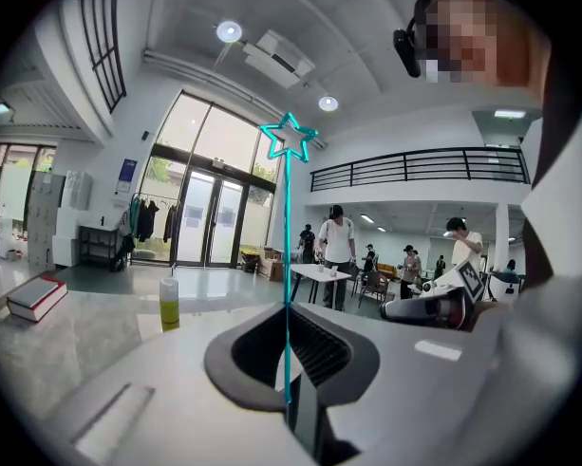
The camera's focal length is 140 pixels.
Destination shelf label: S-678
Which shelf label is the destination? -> The destination shelf label is S-678.
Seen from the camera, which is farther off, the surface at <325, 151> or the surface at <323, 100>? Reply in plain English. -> That would be the surface at <325, 151>.
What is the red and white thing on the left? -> It is a thick book with a red cover.
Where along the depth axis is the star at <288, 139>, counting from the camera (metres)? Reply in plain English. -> The camera is 4.30 m from the star at <288, 139>.
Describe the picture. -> A wide-angle view from a gripper shows a teal star-topped wand held up in a bright, high-ceilinged room with people, tables and tall glass doors.
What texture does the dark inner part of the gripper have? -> It has a ribbed texture of ridges.
